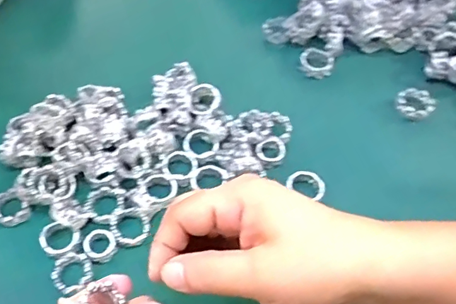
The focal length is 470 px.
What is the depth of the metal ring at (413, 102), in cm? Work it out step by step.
Edges: (394, 104), (437, 104)
Real size ≈ 3.6 cm
Size in pixels = 437 - 394 = 43 px
Depth = focal length × real size / size in pixels = 470 × 3.6 / 43 = 39.3 cm
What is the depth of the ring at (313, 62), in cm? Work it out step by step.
Edges: (299, 62), (335, 62)
Real size ≈ 3.3 cm
Size in pixels = 335 - 299 = 36 px
Depth = focal length × real size / size in pixels = 470 × 3.3 / 36 = 43.1 cm
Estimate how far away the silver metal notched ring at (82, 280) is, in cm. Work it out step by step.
Edges: (69, 252), (69, 295)
Real size ≈ 3.1 cm
Size in pixels = 295 - 252 = 43 px
Depth = focal length × real size / size in pixels = 470 × 3.1 / 43 = 33.9 cm
